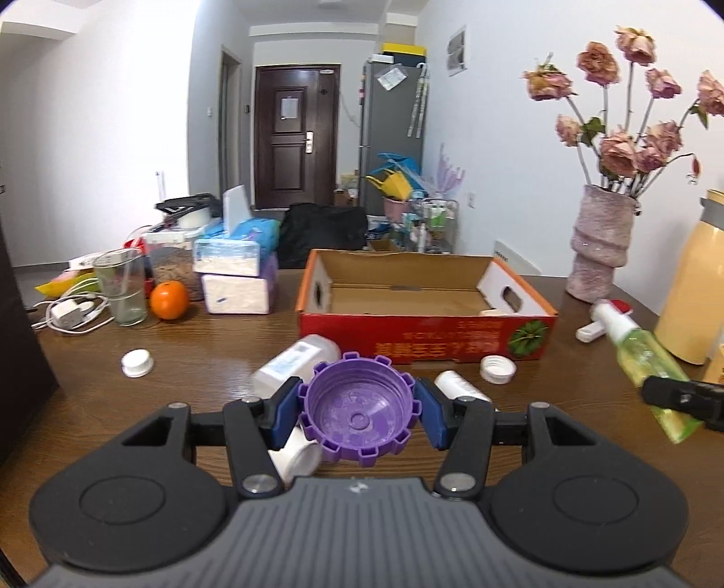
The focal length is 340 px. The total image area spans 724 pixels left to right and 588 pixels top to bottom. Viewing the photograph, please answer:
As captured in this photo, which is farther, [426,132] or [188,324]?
[426,132]

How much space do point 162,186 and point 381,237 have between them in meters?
1.947

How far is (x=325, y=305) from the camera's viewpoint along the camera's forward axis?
51.4 centimetres

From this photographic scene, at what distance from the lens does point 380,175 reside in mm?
2815

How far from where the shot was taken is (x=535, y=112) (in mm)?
1144

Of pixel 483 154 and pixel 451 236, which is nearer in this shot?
pixel 483 154

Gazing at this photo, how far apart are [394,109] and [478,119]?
4.147ft

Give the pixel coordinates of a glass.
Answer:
(122,287)

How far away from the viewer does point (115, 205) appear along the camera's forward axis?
2358 millimetres

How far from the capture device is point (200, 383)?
360 mm

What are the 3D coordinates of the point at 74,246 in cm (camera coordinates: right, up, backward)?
(-285.5, 55.5, -245.0)

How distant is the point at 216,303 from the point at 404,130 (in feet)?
9.469

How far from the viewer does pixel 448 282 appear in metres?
0.616

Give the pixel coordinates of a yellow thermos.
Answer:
(693, 294)

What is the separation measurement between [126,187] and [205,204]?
8.784ft

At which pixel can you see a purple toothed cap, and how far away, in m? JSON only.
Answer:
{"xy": [358, 419], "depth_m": 0.144}

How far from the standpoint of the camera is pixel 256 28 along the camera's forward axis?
10.720 feet

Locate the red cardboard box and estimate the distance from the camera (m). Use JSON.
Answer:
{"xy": [426, 342], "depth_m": 0.399}

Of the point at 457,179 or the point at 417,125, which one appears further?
the point at 417,125

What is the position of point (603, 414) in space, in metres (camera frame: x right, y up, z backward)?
(0.301, -0.139, -0.323)

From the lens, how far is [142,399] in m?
0.321
